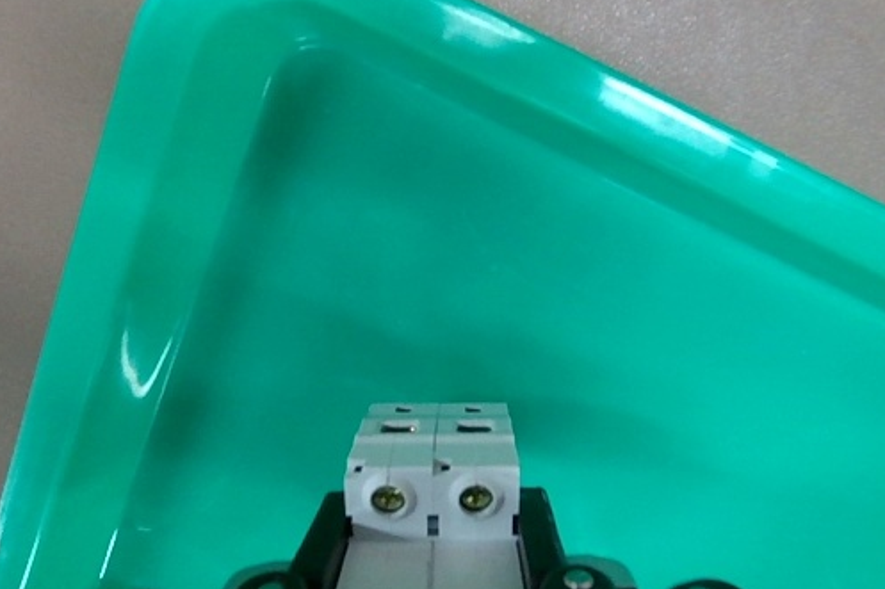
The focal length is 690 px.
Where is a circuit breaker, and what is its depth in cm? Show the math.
Location: (433, 559)
Edge pixels: (344, 551), (524, 551)
Size in the image = 524 - 344 = 180 px
Actual size: about 3.5 cm
Depth = focal length * actual size / size in the image = 690 * 3.5 / 180 = 13.4 cm
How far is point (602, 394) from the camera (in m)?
0.201
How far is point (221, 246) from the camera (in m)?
0.191
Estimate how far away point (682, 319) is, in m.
0.193
